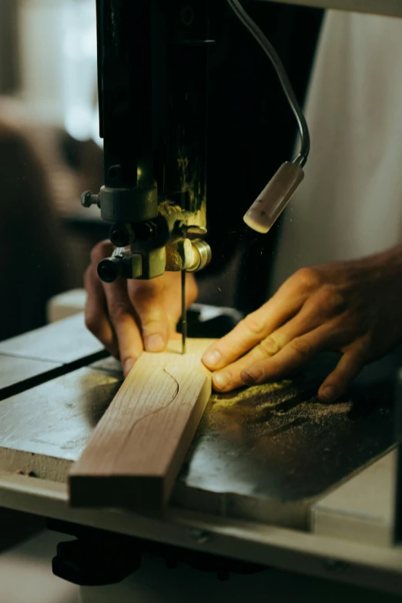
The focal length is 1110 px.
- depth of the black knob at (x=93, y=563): 87.6 cm.
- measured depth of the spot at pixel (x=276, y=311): 104.1 cm.
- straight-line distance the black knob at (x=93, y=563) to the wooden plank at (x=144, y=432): 11.6 cm.
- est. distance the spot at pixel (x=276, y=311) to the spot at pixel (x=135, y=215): 21.7 cm.
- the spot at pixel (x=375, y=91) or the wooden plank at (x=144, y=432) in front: The wooden plank at (x=144, y=432).
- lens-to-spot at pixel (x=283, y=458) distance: 86.2 cm.
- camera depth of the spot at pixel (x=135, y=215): 88.0 cm.
